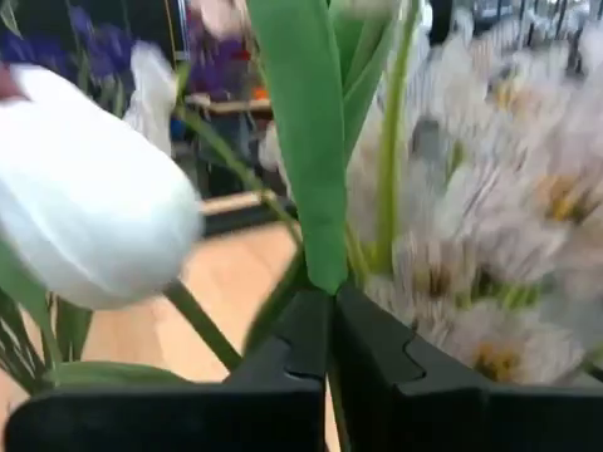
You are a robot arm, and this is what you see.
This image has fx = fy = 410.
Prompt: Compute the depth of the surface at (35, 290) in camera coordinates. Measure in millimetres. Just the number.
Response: 209

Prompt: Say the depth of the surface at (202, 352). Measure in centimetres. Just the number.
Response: 46.2

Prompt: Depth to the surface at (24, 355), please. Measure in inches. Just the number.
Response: 9.0

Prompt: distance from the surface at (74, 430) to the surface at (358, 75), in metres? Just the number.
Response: 0.094

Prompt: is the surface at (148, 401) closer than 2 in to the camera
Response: Yes.

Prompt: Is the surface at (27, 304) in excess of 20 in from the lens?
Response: No.

